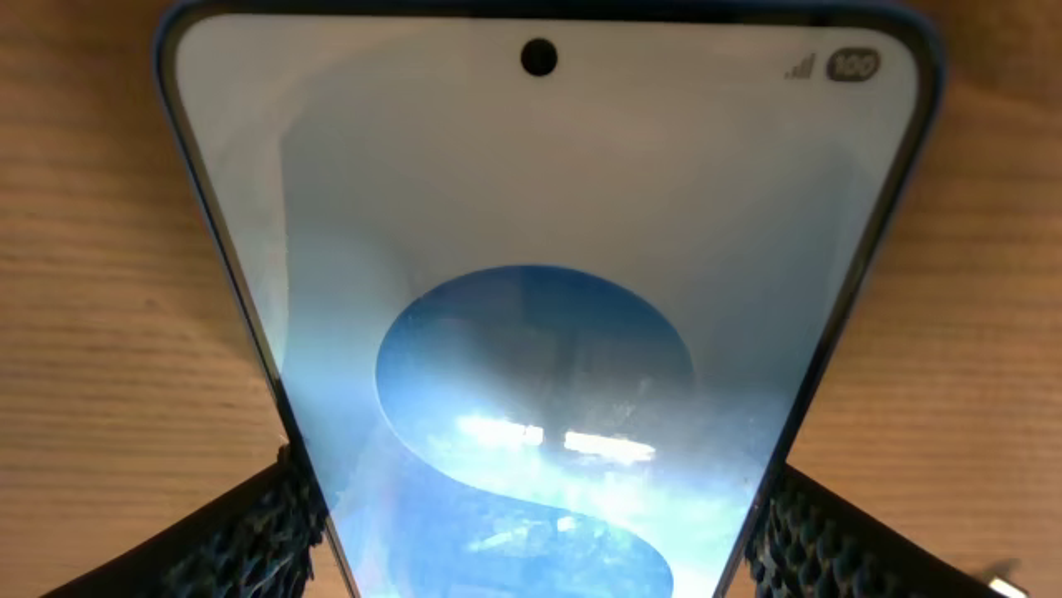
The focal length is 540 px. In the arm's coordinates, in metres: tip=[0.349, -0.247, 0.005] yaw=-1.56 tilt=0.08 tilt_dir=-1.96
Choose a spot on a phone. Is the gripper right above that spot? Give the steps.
Phone: pixel (548, 198)
Where the gripper would land: (529, 490)
Error right in the picture ≈ 0.003 m
Error up in the picture ≈ 0.054 m
Picture right, in the arm's axes = (cos(yaw), sin(yaw)) = (cos(-1.56), sin(-1.56)) = (0.011, -1.000)
Picture up, in the arm's axes = (-sin(yaw), cos(yaw)) = (1.000, 0.011)
Move = error right × picture right + error up × picture up = 0.003 × (0.011, -1.000) + 0.054 × (1.000, 0.011) = (0.054, -0.002) m
Target = tip + move = (0.349, -0.247) + (0.054, -0.002) = (0.403, -0.249) m
Length of the move = √(0.054² + (-0.002)²) = 0.054 m
Lined up (within 0.02 m)? 0.054 ≥ 0.02, so no
